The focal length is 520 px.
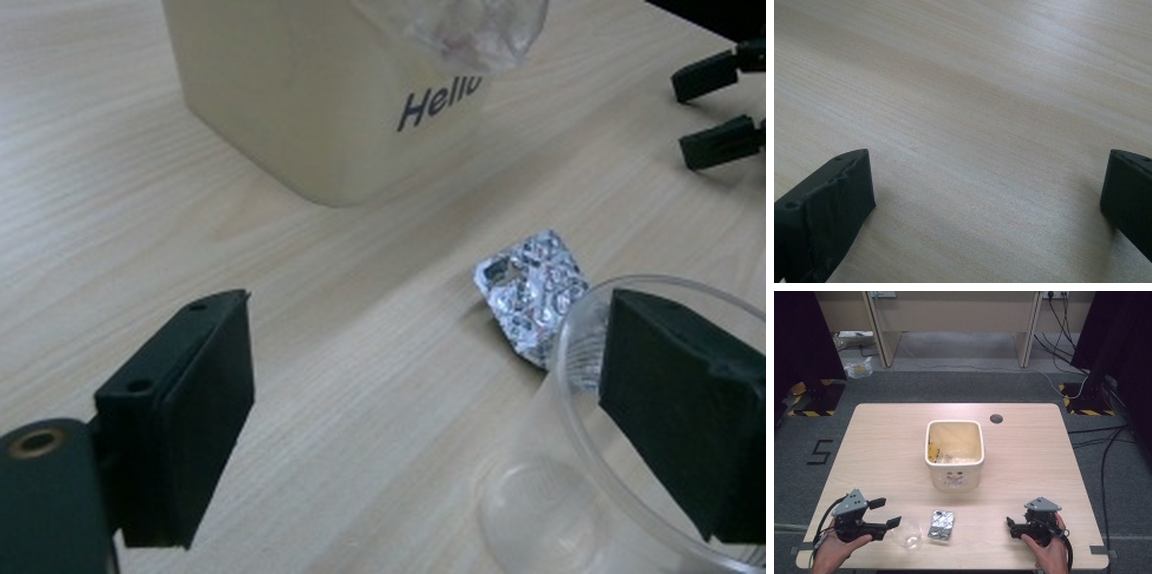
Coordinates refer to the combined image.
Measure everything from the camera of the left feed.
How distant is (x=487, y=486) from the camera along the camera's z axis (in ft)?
0.585

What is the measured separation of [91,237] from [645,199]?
0.983 feet

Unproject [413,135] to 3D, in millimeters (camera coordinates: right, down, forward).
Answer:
(15, -76, 260)

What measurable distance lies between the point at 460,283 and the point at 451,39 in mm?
106

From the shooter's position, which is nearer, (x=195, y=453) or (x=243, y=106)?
(x=195, y=453)

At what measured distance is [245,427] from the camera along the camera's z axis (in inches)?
7.37

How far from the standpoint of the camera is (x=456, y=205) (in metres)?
0.281

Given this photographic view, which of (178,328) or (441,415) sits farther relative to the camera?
(441,415)

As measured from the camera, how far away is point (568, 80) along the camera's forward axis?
0.390m

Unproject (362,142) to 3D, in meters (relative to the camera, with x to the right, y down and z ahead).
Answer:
(-0.009, -0.066, 0.236)

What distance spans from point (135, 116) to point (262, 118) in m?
0.091

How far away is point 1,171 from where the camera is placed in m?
0.248

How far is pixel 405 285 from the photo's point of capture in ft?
0.788

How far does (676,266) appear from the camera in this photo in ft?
0.903

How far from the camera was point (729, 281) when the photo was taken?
0.274 m

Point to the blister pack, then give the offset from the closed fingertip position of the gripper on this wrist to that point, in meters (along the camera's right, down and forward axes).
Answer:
(534, 288), offset (0.056, -0.006, 0.119)

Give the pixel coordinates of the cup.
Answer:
(547, 512)

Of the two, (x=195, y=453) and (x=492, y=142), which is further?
(x=492, y=142)

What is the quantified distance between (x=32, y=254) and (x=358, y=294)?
14.0cm
